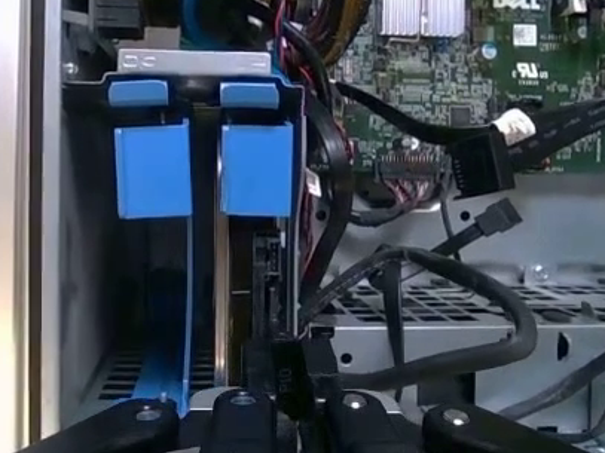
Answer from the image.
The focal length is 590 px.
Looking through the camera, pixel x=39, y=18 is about six inches away.
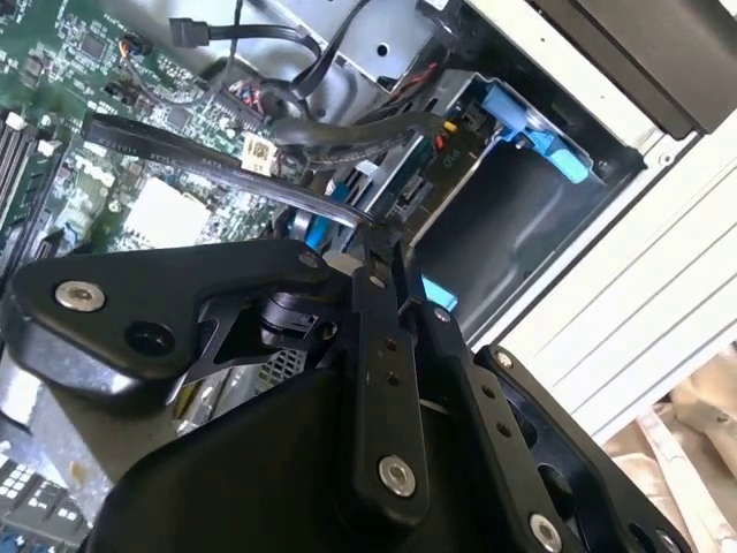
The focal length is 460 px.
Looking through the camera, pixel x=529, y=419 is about four inches away.
